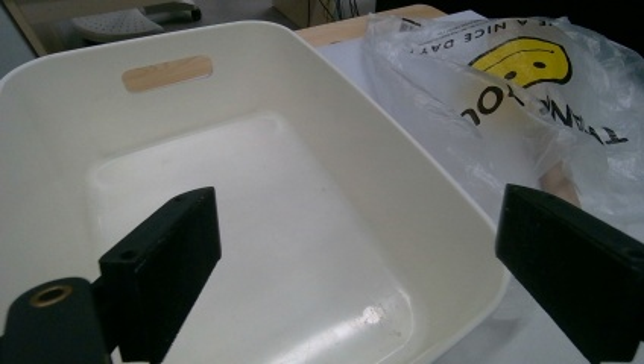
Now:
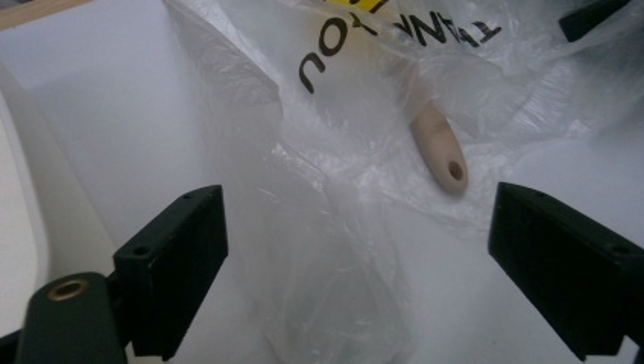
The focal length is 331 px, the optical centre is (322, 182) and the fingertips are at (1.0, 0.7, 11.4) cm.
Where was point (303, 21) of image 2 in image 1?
[466, 84]
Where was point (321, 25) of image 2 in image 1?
[481, 89]
